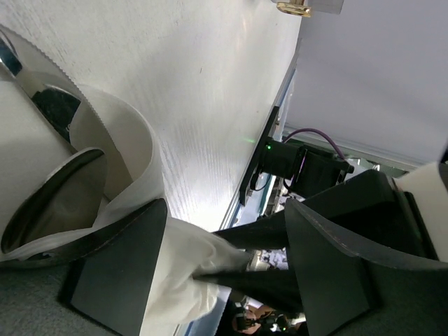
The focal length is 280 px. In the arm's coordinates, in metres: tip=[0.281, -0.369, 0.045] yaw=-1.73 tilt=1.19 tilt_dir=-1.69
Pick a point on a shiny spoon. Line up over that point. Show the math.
Shiny spoon: at (52, 203)
Spot straight below the gripper: (146, 185)
Gap right in the picture: about -0.048 m
Gap up in the picture: about 0.049 m, after correcting for the viewing angle (in raw pixels, the point is below the landing spot)
Picture right, in the arm's axes = (cos(yaw), sin(yaw)) = (cos(-1.73), sin(-1.73)) = (-0.159, -0.987)
Picture up, in the arm's axes = (-sin(yaw), cos(yaw)) = (0.987, -0.159)
Move = gap right * picture right + gap up * picture up = -0.048 * (-0.159, -0.987) + 0.049 * (0.987, -0.159) = (0.056, 0.040) m
New position = tip + move = (0.281, -0.369) + (0.056, 0.040) = (0.337, -0.329) m
Length of the move = sqrt(0.056^2 + 0.040^2) = 0.069 m
Lined up already (within 0.02 m)? 0.069 >= 0.02, so no
